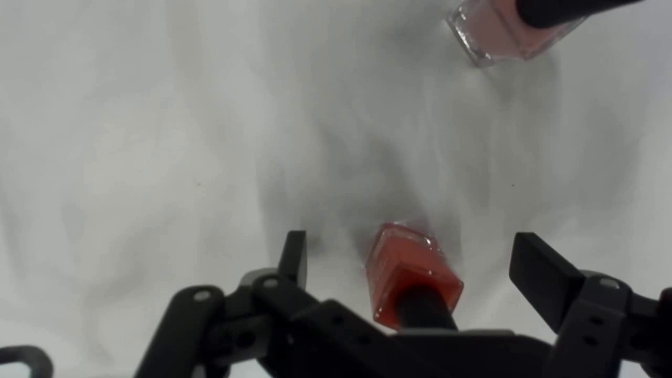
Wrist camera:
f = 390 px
Is the surface at (94, 172) farther from the camera than the red nail polish bottle at (401, 262), or is it the other way around? Answer in a sentence. -> The surface at (94, 172) sits farther back.
Kindly provide the distance between the surface at (363, 217) and the red nail polish bottle at (401, 262). Answer in a sentence. -> I'd say 3.7 centimetres.
What is the true 3D distance from the pale pink bottle at (504, 28) to the surface at (94, 172)? Tell me briefly. -> Estimated: 17.6 centimetres.
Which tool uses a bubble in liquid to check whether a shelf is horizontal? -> A spirit level
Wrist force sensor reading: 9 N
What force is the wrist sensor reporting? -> The wrist sensor is reporting a force of 9 N.
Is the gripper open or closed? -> Open
What distance separates the pale pink bottle at (504, 28) from the camera? Tell me briefly. -> Somewhere near 12.2 centimetres.
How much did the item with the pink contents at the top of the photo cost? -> Can't tell from the photo
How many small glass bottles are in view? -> Two
